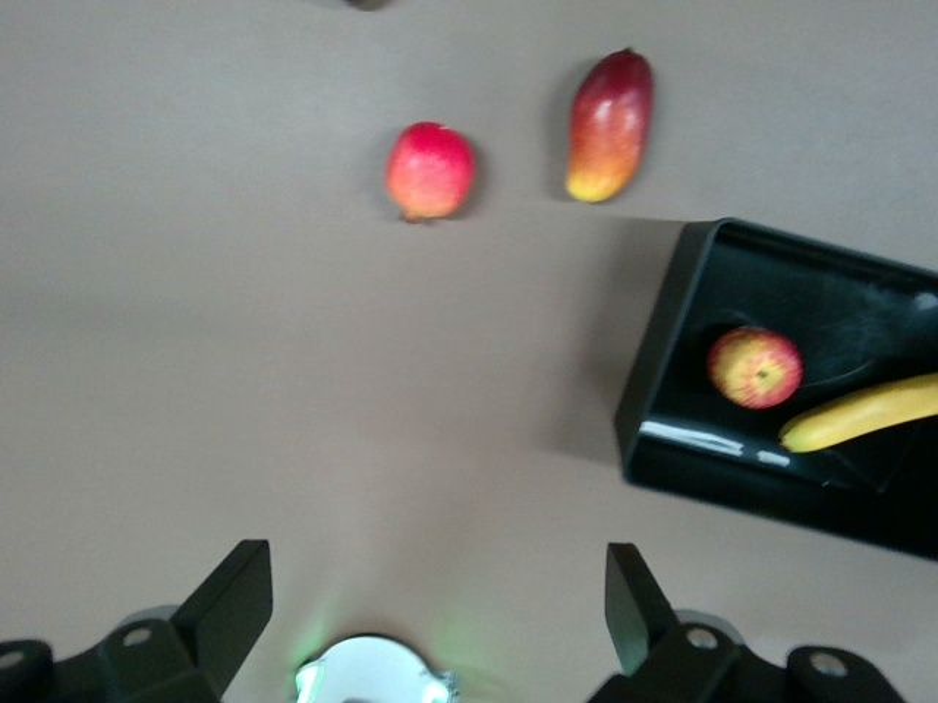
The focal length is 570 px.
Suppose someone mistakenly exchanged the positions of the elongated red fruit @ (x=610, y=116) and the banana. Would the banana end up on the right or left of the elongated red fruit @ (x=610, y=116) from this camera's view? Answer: Left.
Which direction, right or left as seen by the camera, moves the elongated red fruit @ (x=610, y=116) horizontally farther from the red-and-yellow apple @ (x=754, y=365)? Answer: Left.
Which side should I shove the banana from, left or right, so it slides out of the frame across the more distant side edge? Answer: Right.
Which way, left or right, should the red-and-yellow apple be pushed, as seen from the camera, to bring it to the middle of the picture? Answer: Left.
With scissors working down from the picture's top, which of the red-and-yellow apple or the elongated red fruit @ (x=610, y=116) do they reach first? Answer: The elongated red fruit.
